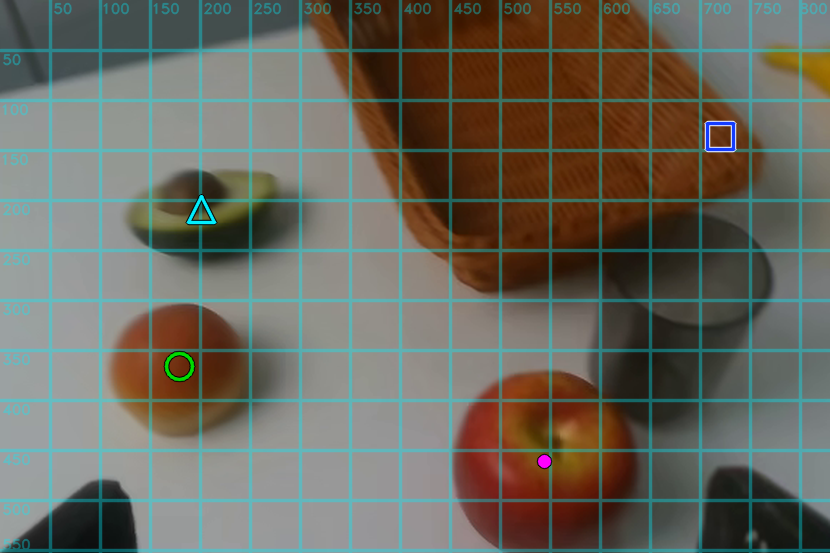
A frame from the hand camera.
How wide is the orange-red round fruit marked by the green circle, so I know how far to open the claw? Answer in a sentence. The estimated width of the orange-red round fruit marked by the green circle is 0.068 metres.
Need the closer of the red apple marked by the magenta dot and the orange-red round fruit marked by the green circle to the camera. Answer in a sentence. Of the orange-red round fruit marked by the green circle and the red apple marked by the magenta dot, the one nearer the lens is the red apple.
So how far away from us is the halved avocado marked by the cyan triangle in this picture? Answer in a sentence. The estimated depth of the halved avocado marked by the cyan triangle from the camera is 0.504 metres.
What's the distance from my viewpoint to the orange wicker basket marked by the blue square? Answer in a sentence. In camera coordinates, the orange wicker basket marked by the blue square has a depth of 0.494 metres.
